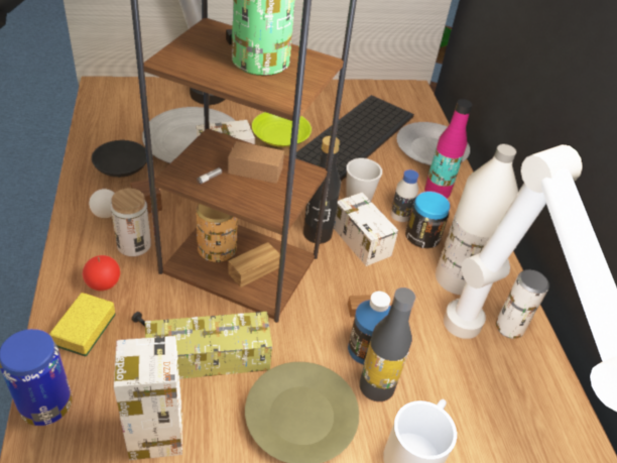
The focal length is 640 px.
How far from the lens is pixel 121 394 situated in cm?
80.1

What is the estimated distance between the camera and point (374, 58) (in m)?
1.705

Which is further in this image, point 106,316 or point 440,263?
point 440,263

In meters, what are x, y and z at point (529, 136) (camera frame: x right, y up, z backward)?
(0.457, 0.196, -1.312)

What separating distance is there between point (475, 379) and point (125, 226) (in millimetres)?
666

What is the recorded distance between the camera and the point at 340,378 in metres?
1.032

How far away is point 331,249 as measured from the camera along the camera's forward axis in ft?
4.152

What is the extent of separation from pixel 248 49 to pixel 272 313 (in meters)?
0.472

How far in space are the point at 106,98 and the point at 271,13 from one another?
868mm

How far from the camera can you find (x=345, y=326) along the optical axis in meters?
1.132

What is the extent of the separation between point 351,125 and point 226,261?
0.537 m

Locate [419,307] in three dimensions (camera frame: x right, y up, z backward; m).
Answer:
(0.207, -0.140, -1.180)

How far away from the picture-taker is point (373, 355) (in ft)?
3.157

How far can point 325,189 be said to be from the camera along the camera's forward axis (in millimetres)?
1117

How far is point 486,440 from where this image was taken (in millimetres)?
998

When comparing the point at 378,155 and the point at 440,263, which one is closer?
the point at 440,263

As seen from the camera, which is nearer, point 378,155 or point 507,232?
point 507,232
